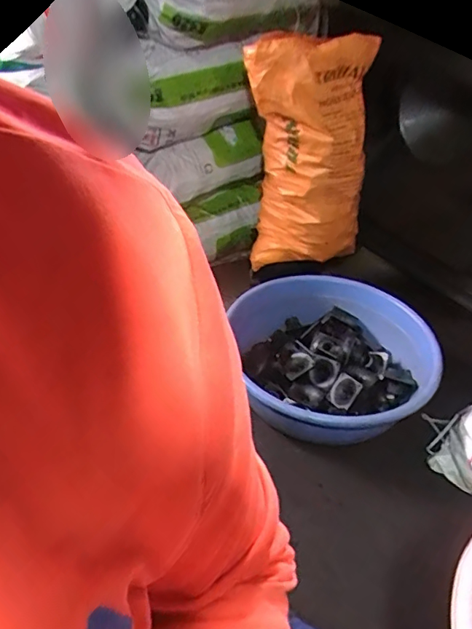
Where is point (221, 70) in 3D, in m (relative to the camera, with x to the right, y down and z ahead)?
(-0.054, -0.889, 1.811)

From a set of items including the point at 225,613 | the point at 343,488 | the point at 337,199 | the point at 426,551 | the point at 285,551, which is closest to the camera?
the point at 225,613

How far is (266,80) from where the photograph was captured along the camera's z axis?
5.769 feet

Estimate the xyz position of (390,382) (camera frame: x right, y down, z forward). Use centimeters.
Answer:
(45.8, 20.1, 147.1)

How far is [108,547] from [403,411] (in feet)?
4.148

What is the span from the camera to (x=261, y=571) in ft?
0.934

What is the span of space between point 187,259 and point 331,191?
155.1 centimetres

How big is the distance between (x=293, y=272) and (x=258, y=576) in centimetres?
158.6

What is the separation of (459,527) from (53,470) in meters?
1.360

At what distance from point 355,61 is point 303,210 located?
2.257 ft

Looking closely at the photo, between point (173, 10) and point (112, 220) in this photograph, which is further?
point (173, 10)

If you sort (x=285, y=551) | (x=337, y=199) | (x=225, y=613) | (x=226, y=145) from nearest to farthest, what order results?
(x=225, y=613) → (x=285, y=551) → (x=337, y=199) → (x=226, y=145)

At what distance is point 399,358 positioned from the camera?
1.661 metres

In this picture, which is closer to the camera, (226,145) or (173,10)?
(173,10)

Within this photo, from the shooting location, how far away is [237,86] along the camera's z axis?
6.077 feet

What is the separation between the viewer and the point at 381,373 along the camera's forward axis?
152.1 cm

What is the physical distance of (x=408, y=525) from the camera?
1.322 meters

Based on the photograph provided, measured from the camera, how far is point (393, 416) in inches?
52.06

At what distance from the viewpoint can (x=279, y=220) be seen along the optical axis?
5.854 feet

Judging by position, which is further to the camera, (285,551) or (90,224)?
(285,551)

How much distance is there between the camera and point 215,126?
2.108m

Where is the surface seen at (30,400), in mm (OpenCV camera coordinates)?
(-64, 27, 156)

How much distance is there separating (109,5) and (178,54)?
0.266 meters
